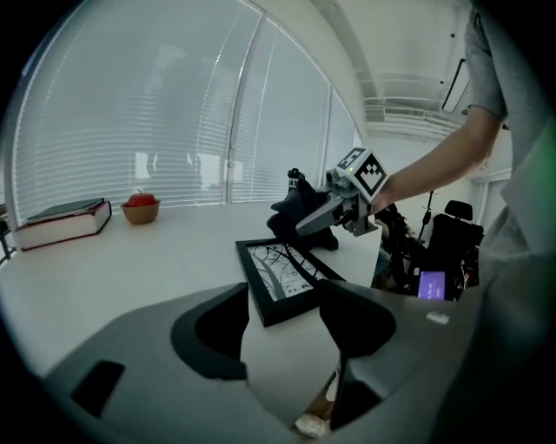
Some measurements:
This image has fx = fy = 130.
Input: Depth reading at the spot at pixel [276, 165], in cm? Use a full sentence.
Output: Along the camera's viewing axis, the spot at pixel [276, 165] is 84.5 centimeters out.
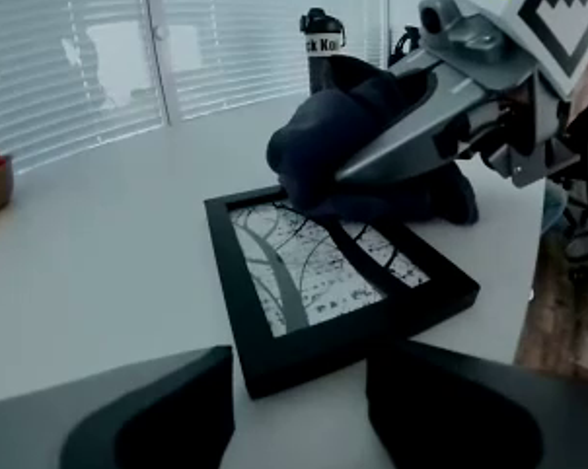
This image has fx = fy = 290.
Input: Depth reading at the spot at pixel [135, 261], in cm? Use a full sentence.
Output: Along the camera's viewing axis, the spot at pixel [135, 261] is 18.7 centimeters out.
